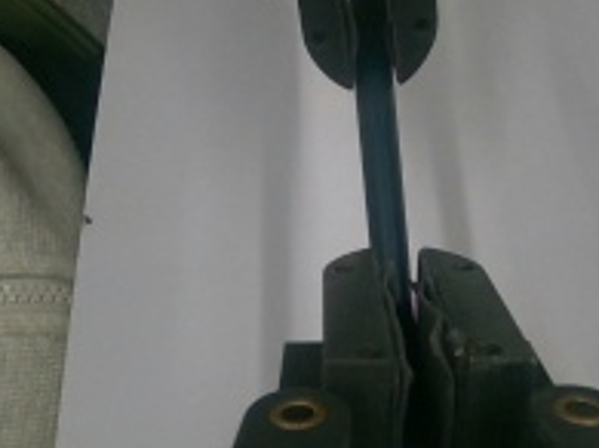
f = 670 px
Q1. Guess how far the spot at pixel x=53, y=363 is from the lens. (in millimetres) No need to be exact.
A1. 211 mm from the camera.

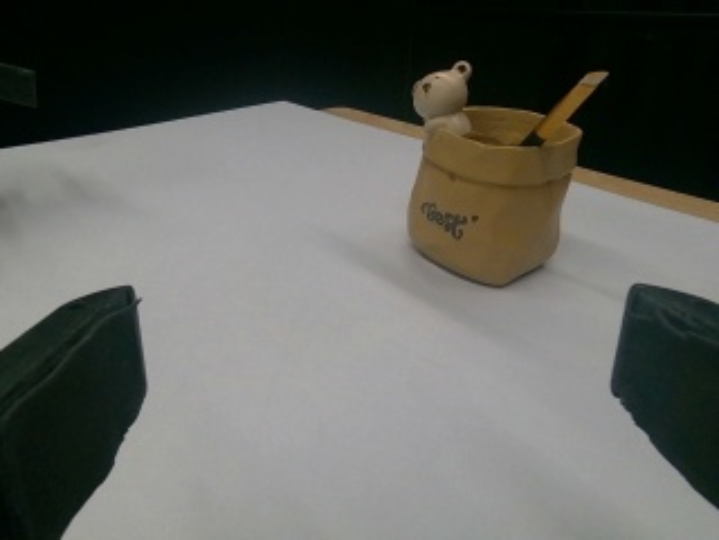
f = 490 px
Q2. Guess how far the spot at pixel x=129, y=100 is from the lens. (in millimetres) No need to be exact.
A2. 1027 mm from the camera.

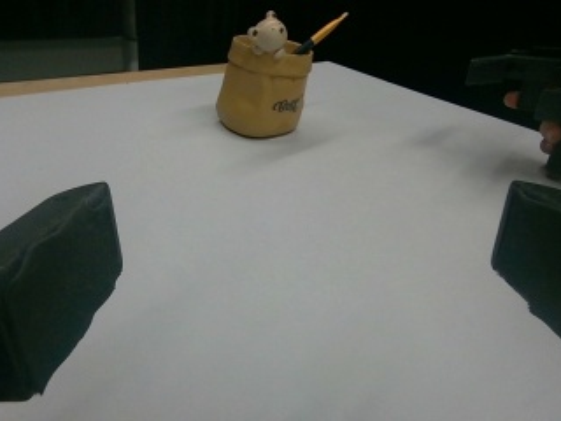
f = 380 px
Q3. Guess how far the spot at pixel x=144, y=367 is from the lens. (in millimetres) No need to be exact.
A3. 153 mm from the camera.

